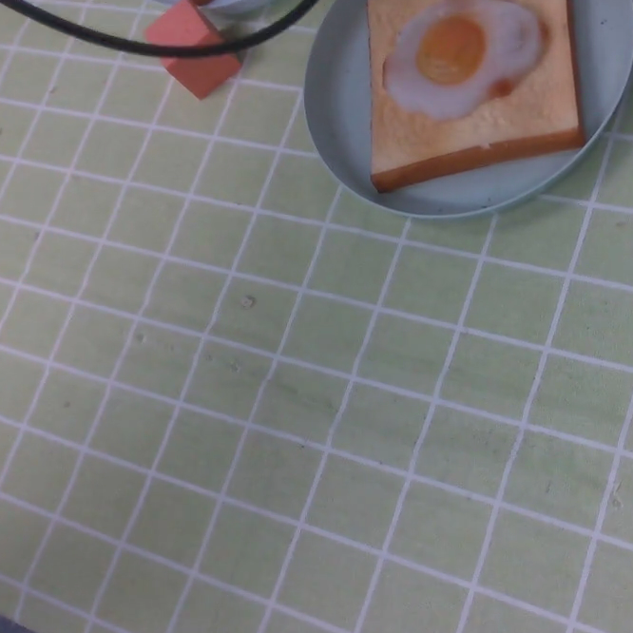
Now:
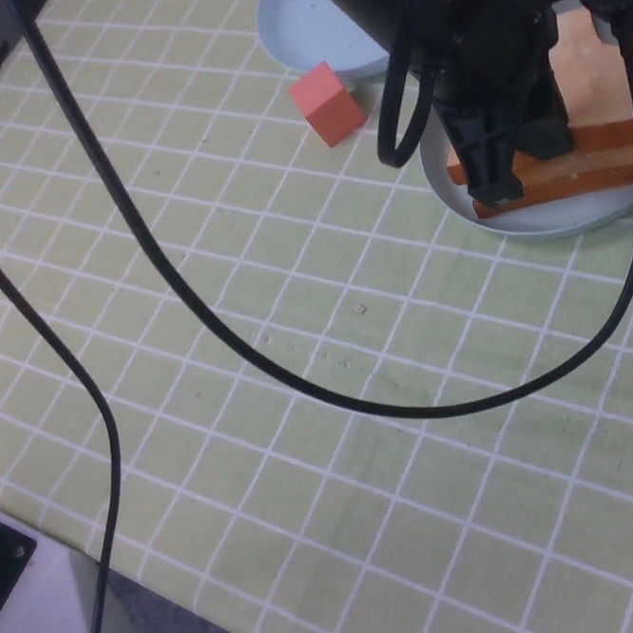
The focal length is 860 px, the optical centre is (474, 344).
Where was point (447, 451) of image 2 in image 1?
[356, 471]
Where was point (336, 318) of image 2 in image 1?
[221, 313]
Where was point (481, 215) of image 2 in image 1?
[381, 189]
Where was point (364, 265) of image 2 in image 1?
[249, 248]
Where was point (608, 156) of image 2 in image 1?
[524, 122]
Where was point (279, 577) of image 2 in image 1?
[175, 618]
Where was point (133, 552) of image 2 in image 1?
[8, 590]
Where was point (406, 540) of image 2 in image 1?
[315, 574]
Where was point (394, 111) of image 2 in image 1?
moved
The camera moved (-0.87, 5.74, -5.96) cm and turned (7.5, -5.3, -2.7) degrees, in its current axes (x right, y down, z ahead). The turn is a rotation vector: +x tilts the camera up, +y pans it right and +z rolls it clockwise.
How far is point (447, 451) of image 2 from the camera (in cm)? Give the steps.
In image 1: (356, 471)
Lens distortion: small
Corrected for the turn = (356, 471) rotated by (-7.5, 5.3, 2.7) degrees = (426, 583)
Disparity in y = 583 - 451 = 132 px
Pixels from centre = 583 - 344 = 239 px
Depth = (focal length × move down - pixels from centre × move ahead) / disparity = (860 × 5.74 - 239 × (-5.96)) / 132 = (4936.4 - (-1424.44)) / 132 = 6360.84 / 132 = 48.2 cm
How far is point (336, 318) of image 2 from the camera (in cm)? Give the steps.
In image 1: (221, 313)
Lens distortion: small
Corrected for the turn = (221, 313) rotated by (-7.5, 5.3, 2.7) degrees = (304, 415)
Disparity in y = 415 - 318 = 97 px
Pixels from centre = 415 - 344 = 71 px
Depth = (focal length × move down - pixels from centre × move ahead) / disparity = (860 × 5.74 - 71 × (-5.96)) / 97 = (4936.4 - (-423.16)) / 97 = 5359.56 / 97 = 55.3 cm
